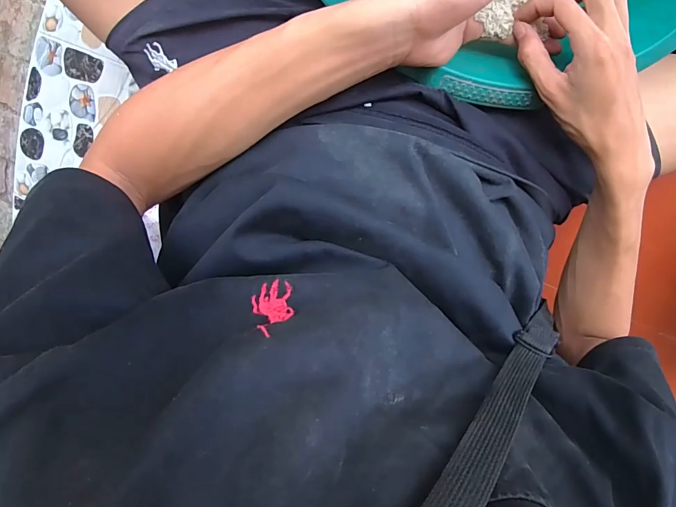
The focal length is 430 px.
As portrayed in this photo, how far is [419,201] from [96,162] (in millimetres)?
222

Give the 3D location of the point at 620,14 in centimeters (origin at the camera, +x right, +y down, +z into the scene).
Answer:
(18.7, -16.4, 20.8)

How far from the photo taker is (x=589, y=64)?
0.699ft

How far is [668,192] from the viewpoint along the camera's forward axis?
44.9 cm

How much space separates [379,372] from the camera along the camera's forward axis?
198mm

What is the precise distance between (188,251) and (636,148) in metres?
0.31

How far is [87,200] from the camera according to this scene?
21.3 cm

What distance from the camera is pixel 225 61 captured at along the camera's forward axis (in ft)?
0.78

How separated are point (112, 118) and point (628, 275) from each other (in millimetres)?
424

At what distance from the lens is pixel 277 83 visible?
0.24 meters

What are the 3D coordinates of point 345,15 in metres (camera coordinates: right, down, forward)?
(0.000, -0.135, 0.215)

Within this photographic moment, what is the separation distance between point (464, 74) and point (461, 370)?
7.97 inches

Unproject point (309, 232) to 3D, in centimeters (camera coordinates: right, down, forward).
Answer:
(-1.7, -1.3, 25.3)

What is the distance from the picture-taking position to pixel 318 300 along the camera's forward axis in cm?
21.8

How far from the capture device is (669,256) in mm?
492

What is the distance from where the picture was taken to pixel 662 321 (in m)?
0.56
